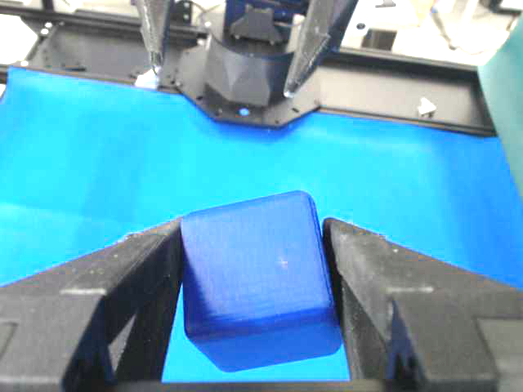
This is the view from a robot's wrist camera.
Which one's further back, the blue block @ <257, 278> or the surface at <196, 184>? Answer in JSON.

{"estimate": "surface at <196, 184>"}

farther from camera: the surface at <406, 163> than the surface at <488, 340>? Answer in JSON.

{"estimate": true}

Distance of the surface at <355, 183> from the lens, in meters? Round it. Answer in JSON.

{"estimate_m": 0.64}

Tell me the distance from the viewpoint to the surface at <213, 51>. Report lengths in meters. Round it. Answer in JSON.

{"estimate_m": 0.67}

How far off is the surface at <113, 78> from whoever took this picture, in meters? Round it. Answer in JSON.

{"estimate_m": 0.71}

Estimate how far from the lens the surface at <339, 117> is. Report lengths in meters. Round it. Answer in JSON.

{"estimate_m": 0.72}

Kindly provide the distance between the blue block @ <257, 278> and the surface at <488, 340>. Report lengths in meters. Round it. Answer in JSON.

{"estimate_m": 0.06}

